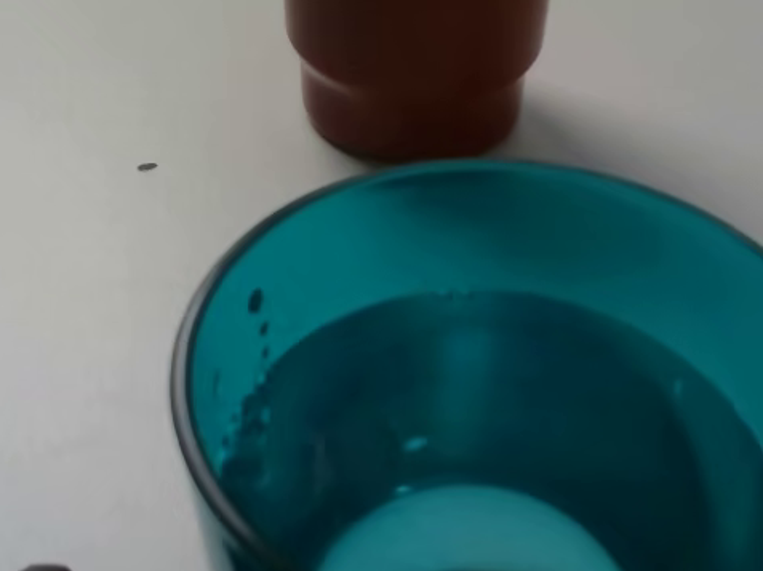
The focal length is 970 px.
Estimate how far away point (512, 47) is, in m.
0.274
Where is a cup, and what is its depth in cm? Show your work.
Location: (418, 50)
Edge pixels: (303, 59), (535, 59)
Span in the image = 535 - 303 = 232 px
Real span: about 6.7 cm
Distance = focal length * real span / span in the image = 970 * 6.7 / 232 = 28.0 cm
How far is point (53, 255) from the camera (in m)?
0.253
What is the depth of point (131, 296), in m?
0.243
